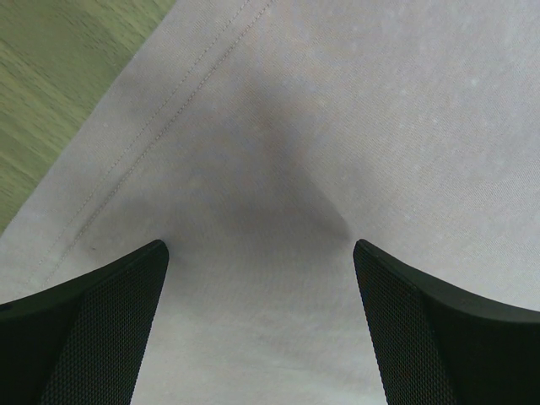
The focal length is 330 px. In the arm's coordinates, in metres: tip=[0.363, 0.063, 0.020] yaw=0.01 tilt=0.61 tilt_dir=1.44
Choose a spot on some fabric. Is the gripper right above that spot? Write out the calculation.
Fabric: at (276, 132)
Where the gripper would land: (257, 242)
Error right in the image ≈ 0.010 m
Error up in the image ≈ 0.051 m
Image right, in the arm's axes = (cos(yaw), sin(yaw)) = (cos(0.01), sin(0.01)) = (1.000, 0.010)
Image up, in the arm's axes = (-sin(yaw), cos(yaw)) = (-0.010, 1.000)
Move = error right · image right + error up · image up = 0.010 · (1.000, 0.010) + 0.051 · (-0.010, 1.000) = (0.009, 0.051) m
New position = tip + move = (0.363, 0.063) + (0.009, 0.051) = (0.372, 0.114) m
Distance to move = √(0.009² + 0.051²) = 0.052 m
Lined up (within 0.02 m)? 0.052 ≥ 0.02, so no
